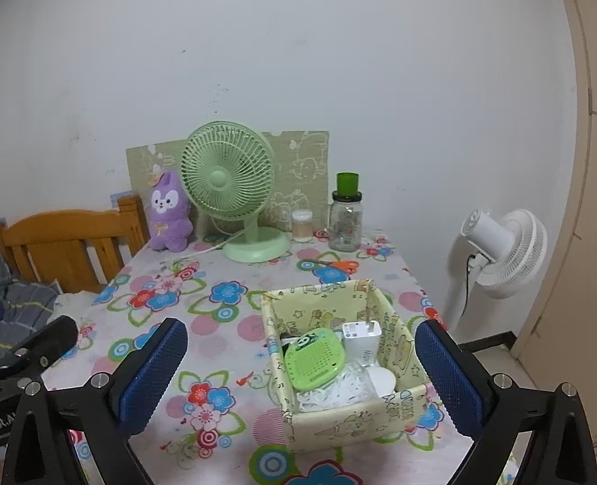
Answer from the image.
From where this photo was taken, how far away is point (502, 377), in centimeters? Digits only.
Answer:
6.3
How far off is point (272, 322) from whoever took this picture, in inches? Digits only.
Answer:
12.2
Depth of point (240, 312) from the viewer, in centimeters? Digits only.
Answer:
47.4
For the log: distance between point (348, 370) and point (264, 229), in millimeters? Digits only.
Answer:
523
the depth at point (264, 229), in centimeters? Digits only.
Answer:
74.2
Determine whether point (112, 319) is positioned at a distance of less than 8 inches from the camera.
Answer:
No.
